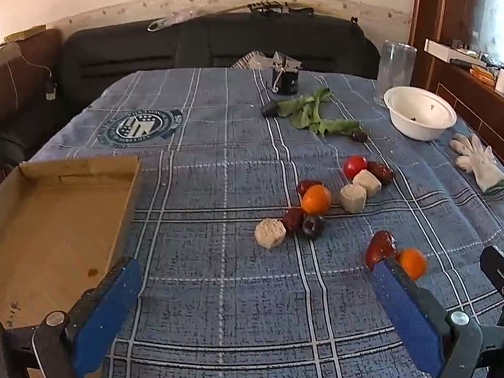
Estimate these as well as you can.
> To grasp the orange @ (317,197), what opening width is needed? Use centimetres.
roughly 3 cm
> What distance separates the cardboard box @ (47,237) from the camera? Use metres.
roughly 0.23 m
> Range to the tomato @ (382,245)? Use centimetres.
roughly 23 cm
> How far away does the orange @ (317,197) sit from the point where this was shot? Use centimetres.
roughly 28 cm
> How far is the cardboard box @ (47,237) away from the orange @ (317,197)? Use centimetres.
roughly 30 cm
